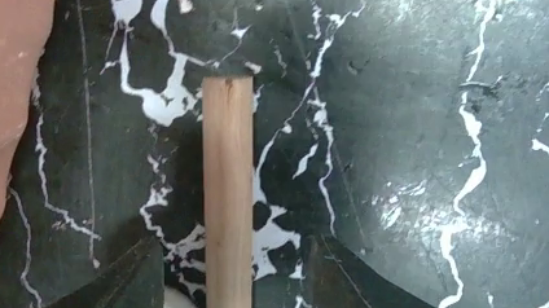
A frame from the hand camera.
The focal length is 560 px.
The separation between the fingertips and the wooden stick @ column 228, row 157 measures 2.4 centimeters.
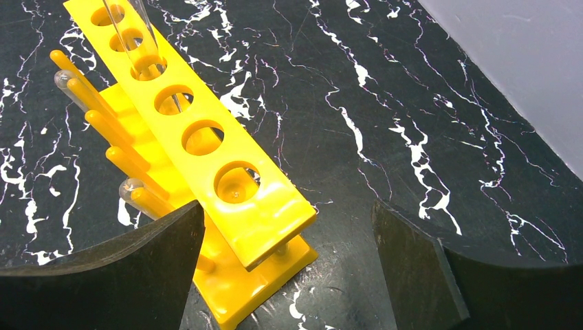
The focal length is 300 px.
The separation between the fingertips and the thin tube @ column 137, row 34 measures 12.3 centimeters.
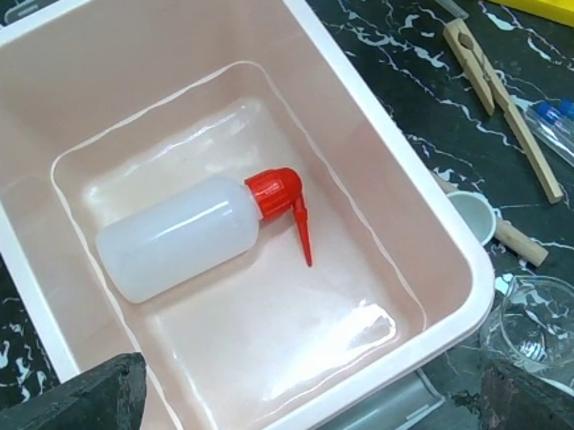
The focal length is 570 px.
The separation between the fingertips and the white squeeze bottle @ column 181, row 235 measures 26.9 centimeters.
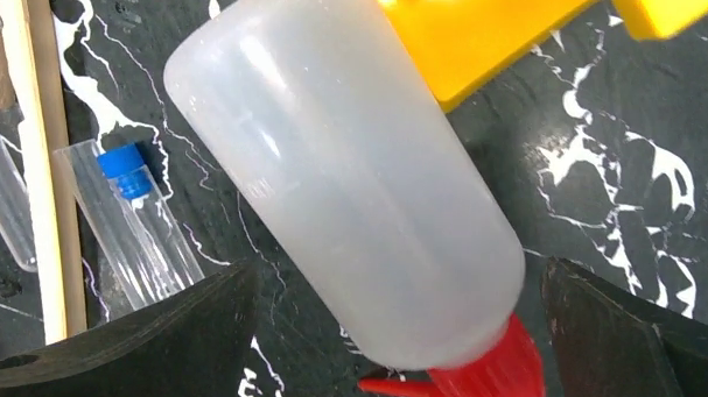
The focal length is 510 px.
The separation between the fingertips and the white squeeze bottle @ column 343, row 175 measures 4.3 centimeters.
